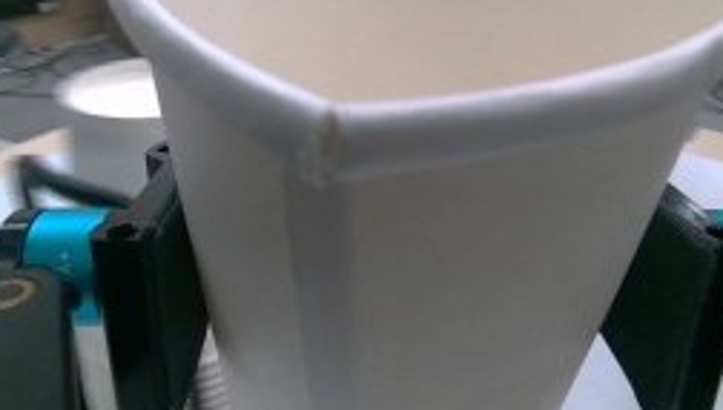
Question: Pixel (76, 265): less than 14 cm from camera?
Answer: Yes.

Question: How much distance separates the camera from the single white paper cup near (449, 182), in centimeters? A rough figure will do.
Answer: 5 cm.

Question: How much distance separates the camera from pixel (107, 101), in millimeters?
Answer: 183 mm.

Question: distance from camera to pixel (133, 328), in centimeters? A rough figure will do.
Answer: 8 cm.

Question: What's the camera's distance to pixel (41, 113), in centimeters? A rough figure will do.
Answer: 200 cm.

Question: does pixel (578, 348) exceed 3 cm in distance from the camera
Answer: Yes.

